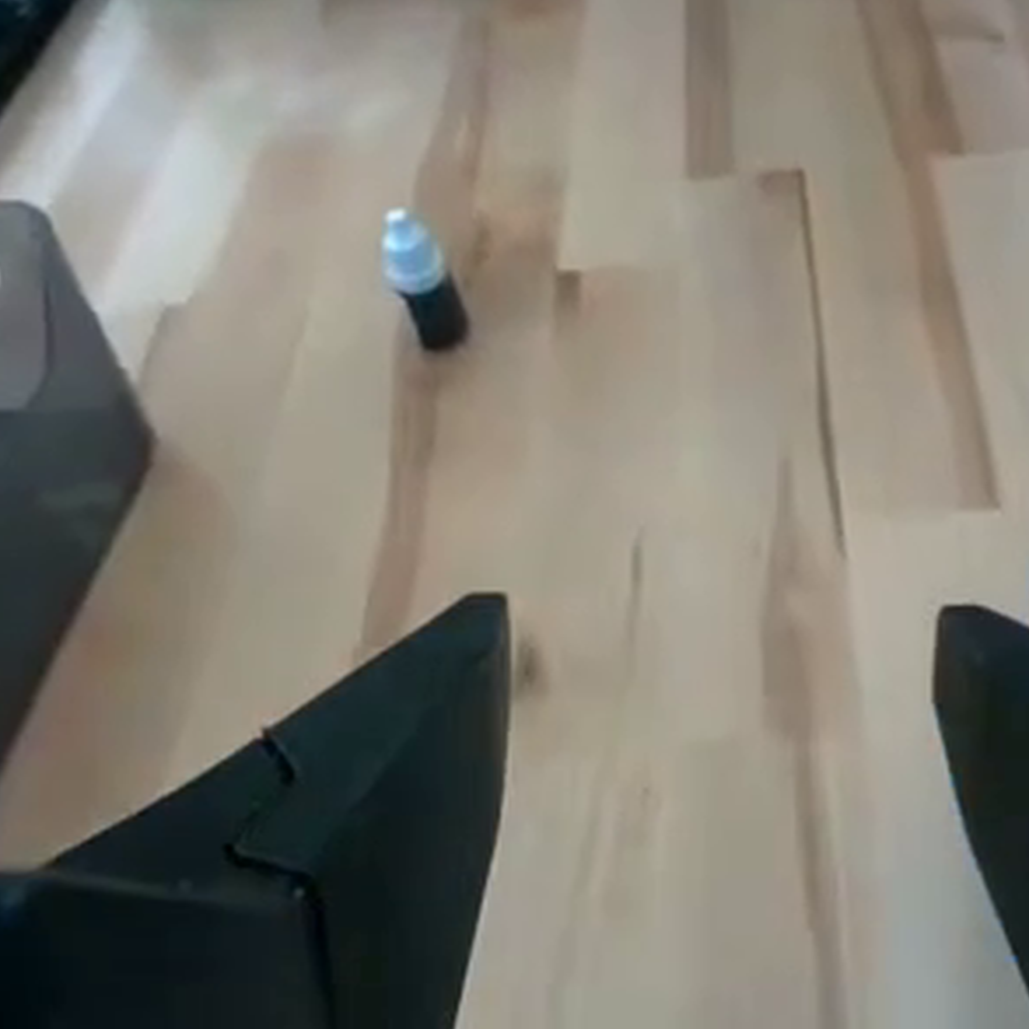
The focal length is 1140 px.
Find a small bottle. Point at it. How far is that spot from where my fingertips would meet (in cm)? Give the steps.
Where the fingertips would meet: at (727, 647), depth ≈ 11.0 cm
Small bottle: at (414, 264), depth ≈ 35.4 cm
Ahead = object depth - fingertip depth = 35.4 - 11.0 = 24.4 cm
Right of the fingertips ≈ -7.5 cm
Down from the fingertips ≈ -7.7 cm
Distance = √(ahead² + right² + down²) = √(24.4² + (-7.5)² + (-7.7)²) = 26.7 cm
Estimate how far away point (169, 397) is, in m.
0.382
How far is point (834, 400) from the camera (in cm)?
34.0
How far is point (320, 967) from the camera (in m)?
0.060
